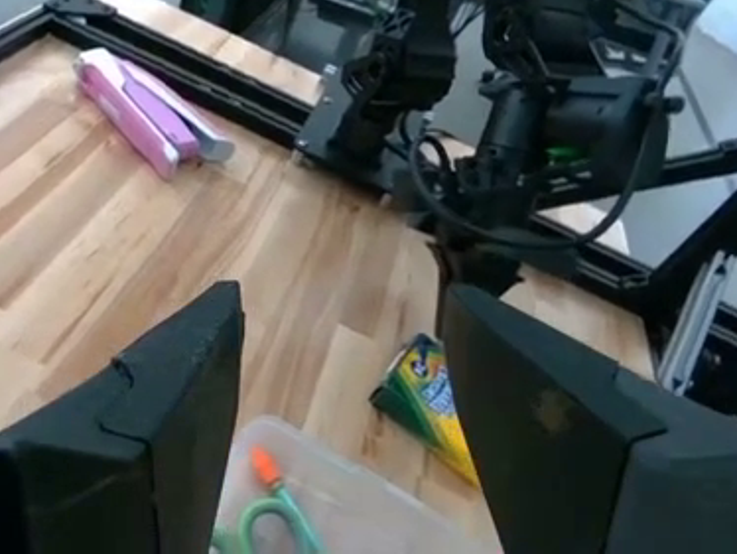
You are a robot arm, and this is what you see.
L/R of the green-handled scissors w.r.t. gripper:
left
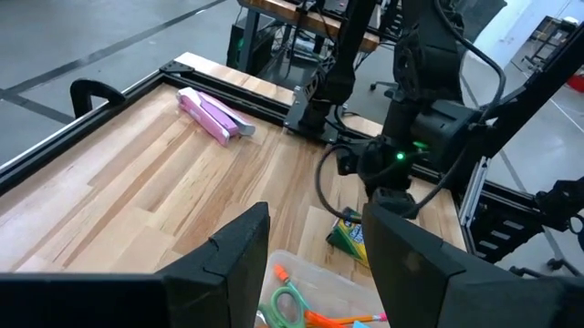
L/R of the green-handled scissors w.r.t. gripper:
left
